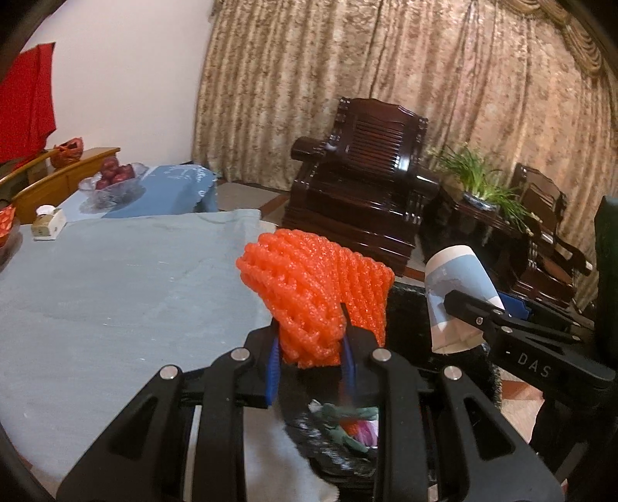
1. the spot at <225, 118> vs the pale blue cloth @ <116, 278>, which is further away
The spot at <225, 118>
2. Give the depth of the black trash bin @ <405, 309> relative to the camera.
0.39 meters
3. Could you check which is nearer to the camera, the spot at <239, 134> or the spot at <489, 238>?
The spot at <489, 238>
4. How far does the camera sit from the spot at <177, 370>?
0.06 meters
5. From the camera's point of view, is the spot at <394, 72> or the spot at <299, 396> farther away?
The spot at <394, 72>
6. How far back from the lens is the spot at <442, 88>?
1.36 meters
